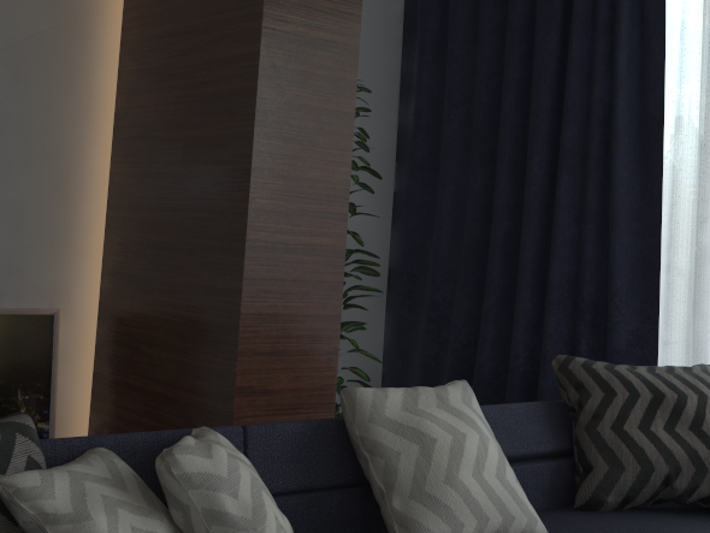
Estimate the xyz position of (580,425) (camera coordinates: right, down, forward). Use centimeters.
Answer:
(69, 48, 331)

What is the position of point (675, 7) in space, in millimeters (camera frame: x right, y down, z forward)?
(1346, -1083, 4379)

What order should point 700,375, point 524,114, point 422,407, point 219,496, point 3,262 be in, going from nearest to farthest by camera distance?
point 219,496 → point 422,407 → point 700,375 → point 3,262 → point 524,114

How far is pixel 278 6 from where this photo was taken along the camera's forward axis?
12.2 ft

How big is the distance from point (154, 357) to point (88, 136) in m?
1.06

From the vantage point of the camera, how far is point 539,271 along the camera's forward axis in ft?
15.8

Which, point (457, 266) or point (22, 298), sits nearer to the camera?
point (22, 298)

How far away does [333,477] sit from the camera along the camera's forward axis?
2720mm

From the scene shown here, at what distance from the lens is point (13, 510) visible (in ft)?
6.31

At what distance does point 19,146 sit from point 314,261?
1390mm

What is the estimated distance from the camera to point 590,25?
182 inches

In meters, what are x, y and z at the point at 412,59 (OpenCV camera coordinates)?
(0.30, -1.08, 5.47)

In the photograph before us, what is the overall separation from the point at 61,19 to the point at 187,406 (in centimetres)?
173

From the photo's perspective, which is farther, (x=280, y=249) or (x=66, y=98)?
(x=66, y=98)

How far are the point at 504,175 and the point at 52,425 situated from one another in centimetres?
227

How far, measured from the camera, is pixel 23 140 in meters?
4.35

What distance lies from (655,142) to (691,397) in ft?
4.50

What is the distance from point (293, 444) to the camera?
2.66m

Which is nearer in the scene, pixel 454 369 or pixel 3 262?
pixel 3 262

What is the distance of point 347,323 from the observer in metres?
4.58

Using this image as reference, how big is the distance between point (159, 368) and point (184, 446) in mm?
1984

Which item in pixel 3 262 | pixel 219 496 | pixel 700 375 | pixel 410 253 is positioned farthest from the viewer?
pixel 410 253

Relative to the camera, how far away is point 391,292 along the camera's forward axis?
5503 mm
